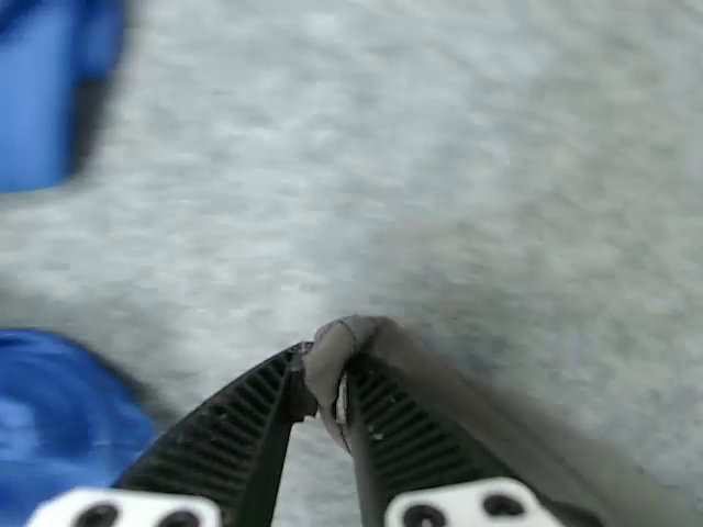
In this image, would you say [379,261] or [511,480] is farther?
[379,261]

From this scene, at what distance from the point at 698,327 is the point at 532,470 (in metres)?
0.062

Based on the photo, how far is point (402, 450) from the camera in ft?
0.286

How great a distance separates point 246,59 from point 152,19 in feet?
0.074

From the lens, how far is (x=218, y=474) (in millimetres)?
82

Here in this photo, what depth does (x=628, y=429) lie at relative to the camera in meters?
0.152

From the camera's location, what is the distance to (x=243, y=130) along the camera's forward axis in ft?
0.400

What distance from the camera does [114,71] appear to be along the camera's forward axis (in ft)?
0.384

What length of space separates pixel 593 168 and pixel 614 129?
1.0 centimetres

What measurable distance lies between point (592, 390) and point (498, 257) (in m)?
0.052

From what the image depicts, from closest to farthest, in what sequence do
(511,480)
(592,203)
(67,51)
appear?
1. (511,480)
2. (67,51)
3. (592,203)

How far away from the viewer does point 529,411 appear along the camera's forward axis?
149mm

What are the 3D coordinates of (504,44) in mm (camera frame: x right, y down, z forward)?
(38, -50, 116)

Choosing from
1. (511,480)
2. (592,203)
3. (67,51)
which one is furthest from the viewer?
(592,203)

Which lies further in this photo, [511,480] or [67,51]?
[67,51]

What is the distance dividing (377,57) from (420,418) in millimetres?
80

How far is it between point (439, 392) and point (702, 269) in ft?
0.257

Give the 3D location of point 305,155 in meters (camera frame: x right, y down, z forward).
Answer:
(-0.008, -0.026, 0.124)

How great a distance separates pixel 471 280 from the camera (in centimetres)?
13.5

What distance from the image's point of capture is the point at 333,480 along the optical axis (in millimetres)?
156

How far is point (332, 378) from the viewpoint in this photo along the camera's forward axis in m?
0.115

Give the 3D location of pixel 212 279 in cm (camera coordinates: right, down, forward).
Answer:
(-3.4, 0.6, 13.4)
